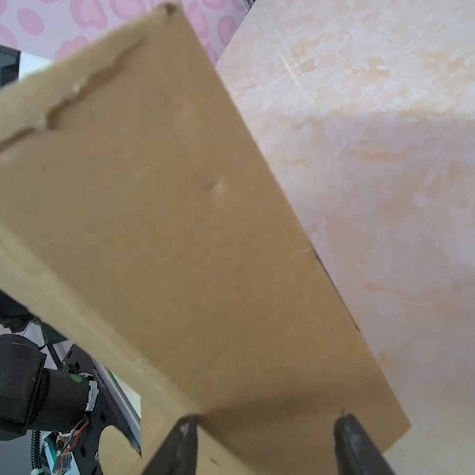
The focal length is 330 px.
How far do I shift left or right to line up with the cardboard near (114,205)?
3 cm to the left
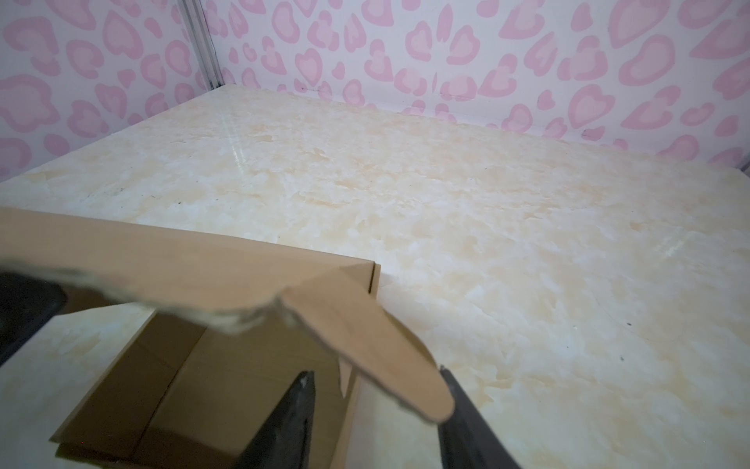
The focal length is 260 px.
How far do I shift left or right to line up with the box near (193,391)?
14 cm to the left
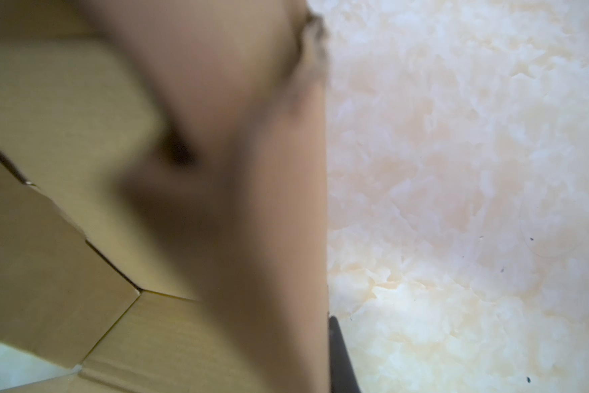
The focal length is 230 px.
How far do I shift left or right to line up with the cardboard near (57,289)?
14 cm to the left
